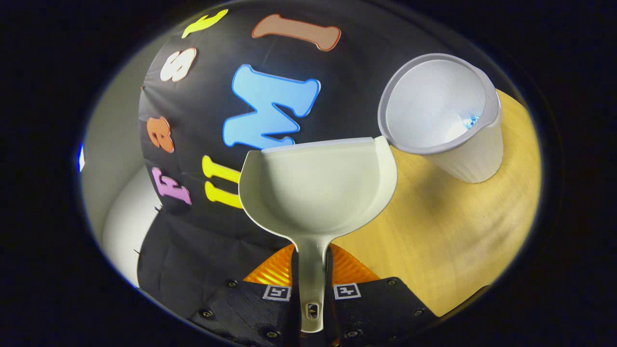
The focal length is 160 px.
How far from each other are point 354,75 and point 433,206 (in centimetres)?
51.9

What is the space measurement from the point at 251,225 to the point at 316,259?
0.763m

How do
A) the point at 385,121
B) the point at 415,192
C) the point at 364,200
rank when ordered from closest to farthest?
the point at 364,200 → the point at 385,121 → the point at 415,192

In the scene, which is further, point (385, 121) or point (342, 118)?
point (342, 118)

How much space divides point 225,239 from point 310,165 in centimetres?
101.6

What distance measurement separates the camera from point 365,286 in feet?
0.203

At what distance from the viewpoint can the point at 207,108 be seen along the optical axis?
15.77 inches

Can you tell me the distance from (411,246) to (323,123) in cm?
51.4

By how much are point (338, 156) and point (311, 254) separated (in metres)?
0.125

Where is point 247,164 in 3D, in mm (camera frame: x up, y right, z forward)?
(19, -80, 188)

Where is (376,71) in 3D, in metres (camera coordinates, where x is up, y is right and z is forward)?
(0.430, 0.240, 0.382)

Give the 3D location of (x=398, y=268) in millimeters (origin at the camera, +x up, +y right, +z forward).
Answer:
(-305, 266, 320)

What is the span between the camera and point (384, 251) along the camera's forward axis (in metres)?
0.401

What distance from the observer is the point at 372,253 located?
0.444 m

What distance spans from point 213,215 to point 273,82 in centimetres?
79.1

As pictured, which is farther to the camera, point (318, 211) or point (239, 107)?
point (239, 107)

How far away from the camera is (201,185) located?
61.2cm

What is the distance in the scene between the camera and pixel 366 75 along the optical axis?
15.53 inches

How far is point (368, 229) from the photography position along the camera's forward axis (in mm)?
513

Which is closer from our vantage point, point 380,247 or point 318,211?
point 318,211

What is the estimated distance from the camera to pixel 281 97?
41.6 cm

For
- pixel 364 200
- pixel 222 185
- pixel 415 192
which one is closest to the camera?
pixel 364 200

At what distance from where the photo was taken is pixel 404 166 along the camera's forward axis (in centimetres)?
46.3
